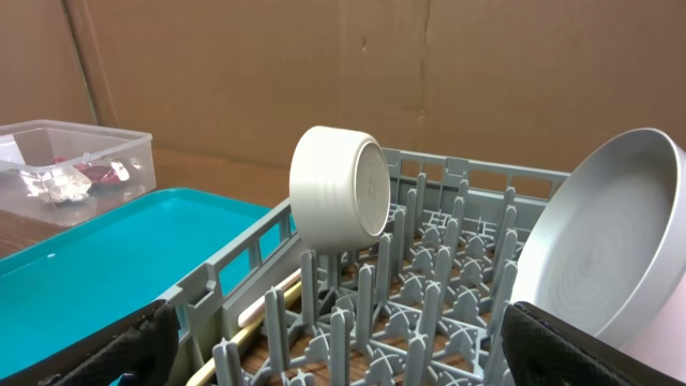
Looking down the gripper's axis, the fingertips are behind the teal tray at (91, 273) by 0.25 m.
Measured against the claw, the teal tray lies left.
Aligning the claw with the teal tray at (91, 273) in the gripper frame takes 0.29 m left and 0.18 m down.
